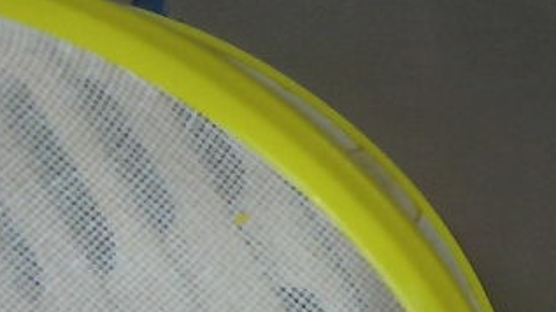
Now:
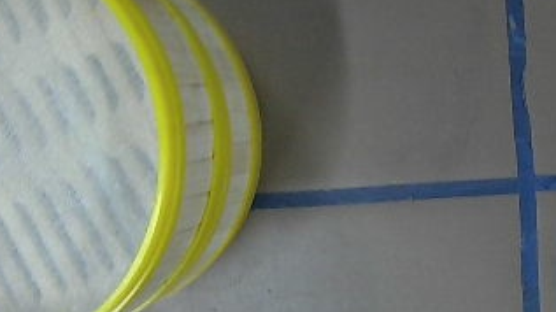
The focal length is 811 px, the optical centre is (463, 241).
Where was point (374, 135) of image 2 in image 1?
out of view
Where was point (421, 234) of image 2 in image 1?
out of view
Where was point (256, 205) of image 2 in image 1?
out of view
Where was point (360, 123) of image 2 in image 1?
out of view
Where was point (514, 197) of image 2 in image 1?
out of view
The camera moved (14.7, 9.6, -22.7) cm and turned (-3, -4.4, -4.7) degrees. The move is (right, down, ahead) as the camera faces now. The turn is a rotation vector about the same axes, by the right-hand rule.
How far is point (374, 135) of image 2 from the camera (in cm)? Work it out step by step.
Same point in image 1: out of view, so can't triangulate
Depth by eye ≈ 47.8 cm
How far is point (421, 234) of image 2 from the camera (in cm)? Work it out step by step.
Same point in image 1: out of view, so can't triangulate
Depth by eye ≈ 48.7 cm
